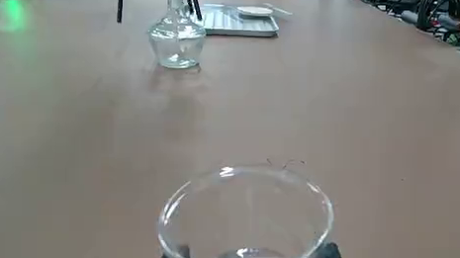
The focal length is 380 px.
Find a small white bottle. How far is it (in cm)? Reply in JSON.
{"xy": [177, 38], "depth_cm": 49.7}
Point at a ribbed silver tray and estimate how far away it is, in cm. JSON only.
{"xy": [223, 20], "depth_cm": 78.1}
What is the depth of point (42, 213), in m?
0.244
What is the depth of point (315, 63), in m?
0.590
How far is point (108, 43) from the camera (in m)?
0.607
